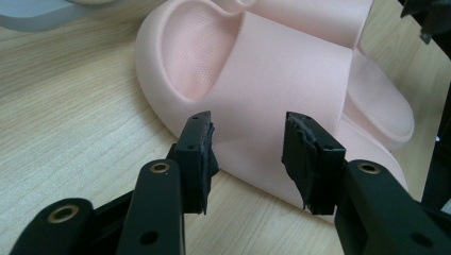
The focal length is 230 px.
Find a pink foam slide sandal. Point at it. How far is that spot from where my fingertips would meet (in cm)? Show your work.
Where the fingertips would meet: at (246, 131), depth ≈ 11.2 cm
Pink foam slide sandal: at (228, 47), depth ≈ 17.4 cm
Forward = object depth - fingertip depth = 17.4 - 11.2 = 6.2 cm
Right of the fingertips ≈ -0.8 cm
Down from the fingertips ≈ -6.3 cm
Straight-line distance = sqrt(forward^2 + right^2 + down^2) = sqrt(6.2^2 + (-0.8)^2 + (-6.3)^2) = 8.9 cm
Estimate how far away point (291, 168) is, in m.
0.099
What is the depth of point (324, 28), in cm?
18.2
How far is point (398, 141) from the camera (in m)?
0.250
